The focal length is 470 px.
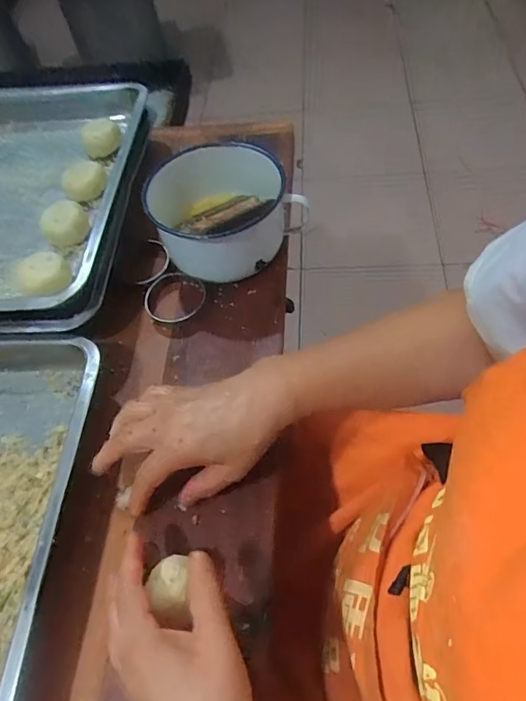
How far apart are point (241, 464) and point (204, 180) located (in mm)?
359

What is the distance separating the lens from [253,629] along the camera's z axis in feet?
1.162

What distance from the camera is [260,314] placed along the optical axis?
1.703 ft

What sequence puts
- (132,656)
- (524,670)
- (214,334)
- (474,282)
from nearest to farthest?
(524,670) < (132,656) < (474,282) < (214,334)

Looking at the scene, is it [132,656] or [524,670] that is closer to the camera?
[524,670]

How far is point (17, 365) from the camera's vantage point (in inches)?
18.83

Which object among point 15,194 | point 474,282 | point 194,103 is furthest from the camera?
point 194,103

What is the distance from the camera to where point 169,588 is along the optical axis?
1.087 ft

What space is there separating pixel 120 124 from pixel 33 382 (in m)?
0.407

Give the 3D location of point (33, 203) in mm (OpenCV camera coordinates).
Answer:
(-292, -187, 598)

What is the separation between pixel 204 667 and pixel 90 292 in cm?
33.7

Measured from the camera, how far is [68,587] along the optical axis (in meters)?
0.383

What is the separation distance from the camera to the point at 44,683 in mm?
352

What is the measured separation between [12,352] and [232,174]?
311 millimetres

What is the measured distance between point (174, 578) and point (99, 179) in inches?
18.69

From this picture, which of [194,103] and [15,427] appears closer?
[15,427]

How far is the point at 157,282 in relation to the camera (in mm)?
536

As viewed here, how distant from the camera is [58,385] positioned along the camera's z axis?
0.471 meters

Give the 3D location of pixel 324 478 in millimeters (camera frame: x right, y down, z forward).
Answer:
(75, 157, 578)

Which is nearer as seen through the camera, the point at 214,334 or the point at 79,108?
the point at 214,334

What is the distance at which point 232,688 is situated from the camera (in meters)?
0.271

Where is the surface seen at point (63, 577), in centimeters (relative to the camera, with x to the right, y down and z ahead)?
(-16.3, 18.5, 38.5)

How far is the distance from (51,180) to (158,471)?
445 millimetres
